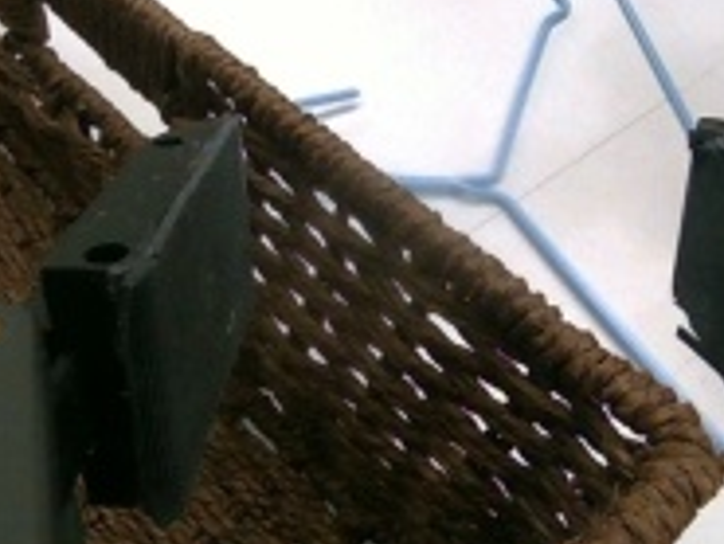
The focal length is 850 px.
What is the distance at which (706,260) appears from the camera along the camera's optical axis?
10.6 centimetres

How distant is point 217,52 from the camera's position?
20.1 centimetres

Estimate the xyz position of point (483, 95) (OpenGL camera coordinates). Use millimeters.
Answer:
(56, 80, -384)

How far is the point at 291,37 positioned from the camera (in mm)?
397

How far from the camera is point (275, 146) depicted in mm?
193

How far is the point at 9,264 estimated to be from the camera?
29.1 cm

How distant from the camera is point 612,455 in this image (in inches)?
5.78

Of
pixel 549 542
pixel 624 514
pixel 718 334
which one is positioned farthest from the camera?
pixel 549 542

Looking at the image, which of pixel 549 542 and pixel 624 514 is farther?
pixel 549 542

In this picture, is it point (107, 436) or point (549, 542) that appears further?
point (549, 542)

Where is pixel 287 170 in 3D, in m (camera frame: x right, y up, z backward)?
(-0.017, 0.023, -0.195)

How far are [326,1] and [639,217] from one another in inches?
7.39

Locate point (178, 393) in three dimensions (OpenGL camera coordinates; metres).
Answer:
(-0.019, -0.012, -0.088)

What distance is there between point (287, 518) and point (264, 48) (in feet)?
0.743

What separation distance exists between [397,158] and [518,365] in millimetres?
199

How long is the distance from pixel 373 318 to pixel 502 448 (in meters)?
0.040

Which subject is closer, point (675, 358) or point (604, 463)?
point (604, 463)

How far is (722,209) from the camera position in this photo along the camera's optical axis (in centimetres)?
10.2

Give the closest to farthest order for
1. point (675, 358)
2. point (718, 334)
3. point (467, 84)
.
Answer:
point (718, 334)
point (675, 358)
point (467, 84)

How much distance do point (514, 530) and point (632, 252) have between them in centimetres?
17.7

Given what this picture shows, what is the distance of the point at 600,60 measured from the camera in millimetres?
412

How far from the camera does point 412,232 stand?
168 mm

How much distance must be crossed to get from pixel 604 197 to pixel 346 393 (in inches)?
7.24
